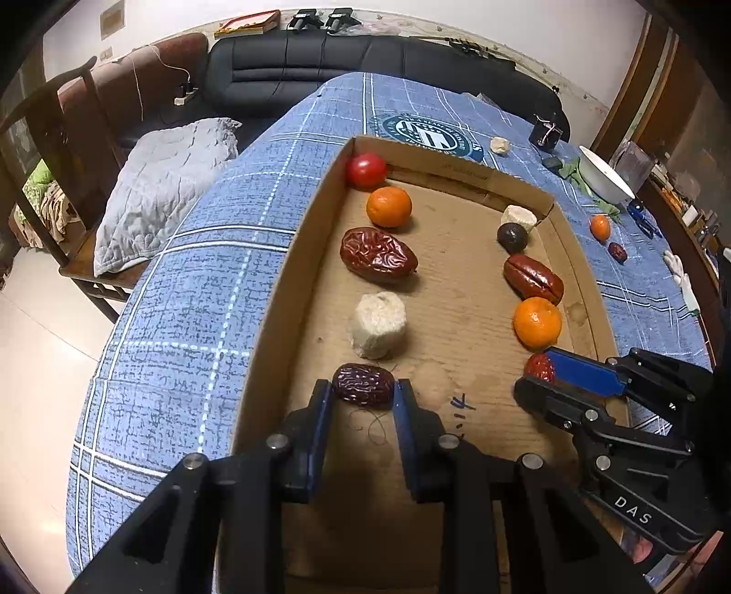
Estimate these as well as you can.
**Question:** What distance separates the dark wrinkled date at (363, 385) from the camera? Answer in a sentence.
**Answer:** Looking through the camera, the dark wrinkled date at (363, 385) is about 12 centimetres away.

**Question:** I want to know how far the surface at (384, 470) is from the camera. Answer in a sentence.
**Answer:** From the viewpoint of this photo, the surface at (384, 470) is 11 centimetres away.

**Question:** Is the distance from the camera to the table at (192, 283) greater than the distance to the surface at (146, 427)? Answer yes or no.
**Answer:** Yes

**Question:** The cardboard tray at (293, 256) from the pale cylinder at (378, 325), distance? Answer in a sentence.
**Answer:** A straight line from the cardboard tray at (293, 256) to the pale cylinder at (378, 325) would be 5 centimetres long.

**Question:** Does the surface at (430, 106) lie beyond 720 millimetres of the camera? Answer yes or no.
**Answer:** No

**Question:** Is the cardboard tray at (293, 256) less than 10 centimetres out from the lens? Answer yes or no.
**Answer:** No

